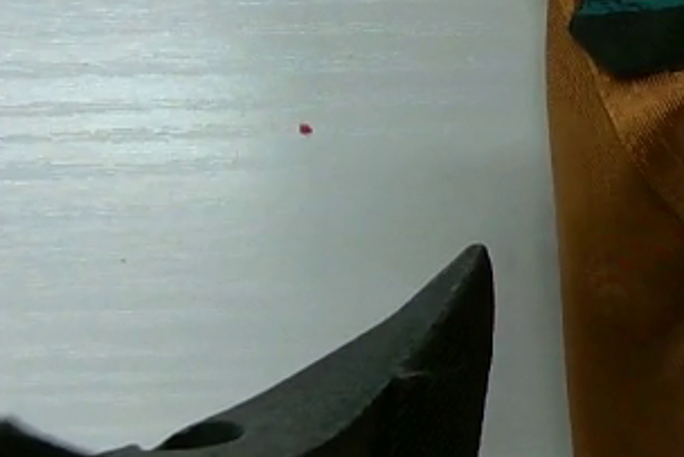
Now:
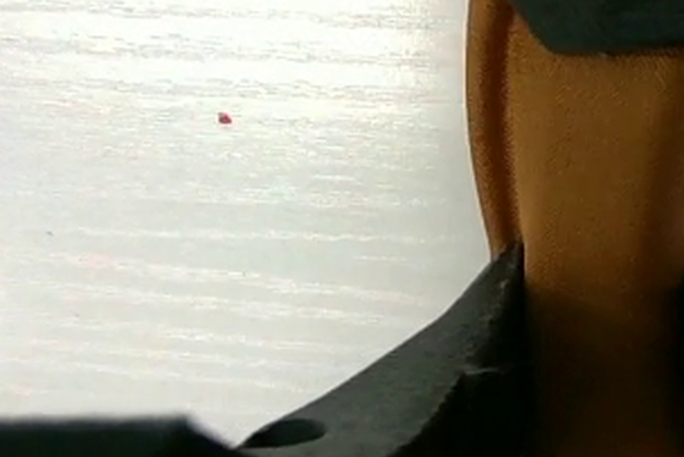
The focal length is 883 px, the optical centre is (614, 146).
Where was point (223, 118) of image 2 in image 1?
[304, 128]
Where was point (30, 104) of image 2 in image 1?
[107, 127]
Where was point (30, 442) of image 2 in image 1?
on the gripper
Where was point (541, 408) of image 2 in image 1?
moved
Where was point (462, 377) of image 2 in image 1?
on the gripper
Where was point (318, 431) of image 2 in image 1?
on the gripper
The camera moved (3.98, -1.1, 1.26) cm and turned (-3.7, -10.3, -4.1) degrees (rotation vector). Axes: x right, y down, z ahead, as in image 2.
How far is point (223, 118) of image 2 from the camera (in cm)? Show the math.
In image 1: (304, 128)
Lens distortion: small
Without the rotation = (304, 128) rotated by (3.7, 10.3, 4.1) degrees = (476, 57)
Disparity in x = 476 - 223 = 253 px
Pixels from centre = 476 - 614 = -138 px
Depth = (focal length * move right - pixels from centre * move ahead) / disparity = (883 * 3.98 - (-138) * 1.26) / 253 = (3514.34 - (-173.88)) / 253 = 3688.22 / 253 = 14.6 cm
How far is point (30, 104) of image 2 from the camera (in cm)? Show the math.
In image 1: (107, 127)
Lens distortion: too large to triangulate
Depth ≈ 14.2 cm
